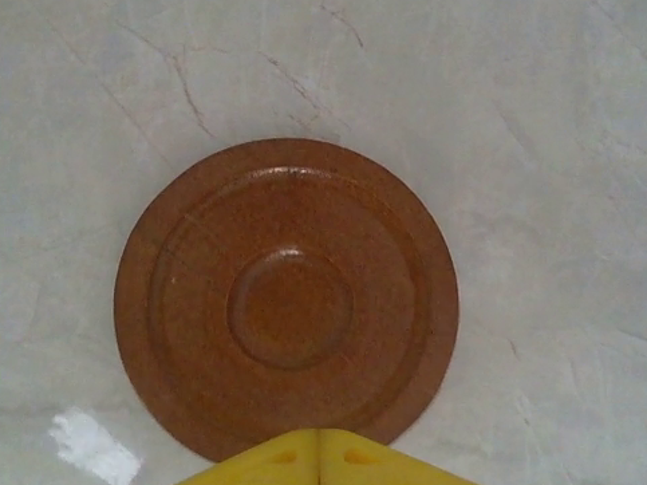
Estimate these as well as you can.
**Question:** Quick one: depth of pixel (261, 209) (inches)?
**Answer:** 6 inches.

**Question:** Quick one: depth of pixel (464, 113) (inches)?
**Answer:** 7 inches.

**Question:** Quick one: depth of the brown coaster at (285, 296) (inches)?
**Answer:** 7 inches.

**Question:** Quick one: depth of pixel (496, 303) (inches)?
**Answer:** 7 inches.

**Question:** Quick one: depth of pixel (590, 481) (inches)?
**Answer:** 7 inches.

